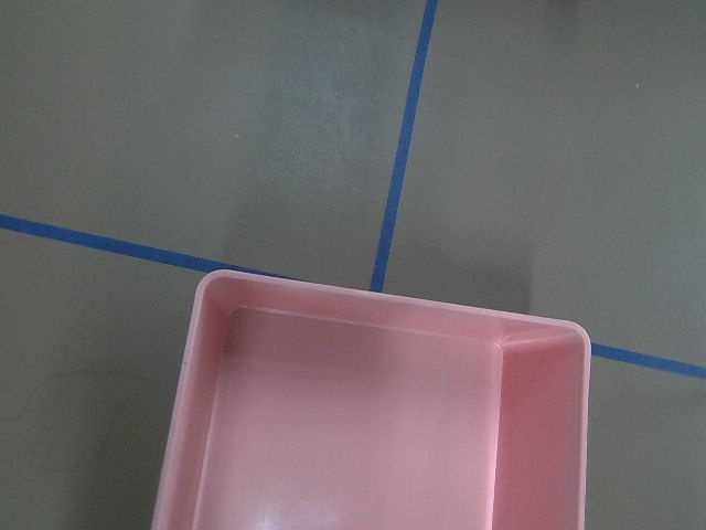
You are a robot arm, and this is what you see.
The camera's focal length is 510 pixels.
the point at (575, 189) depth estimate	46 cm
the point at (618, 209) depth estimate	46 cm
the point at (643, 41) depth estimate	50 cm
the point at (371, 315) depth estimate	37 cm
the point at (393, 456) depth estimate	39 cm
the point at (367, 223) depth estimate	42 cm
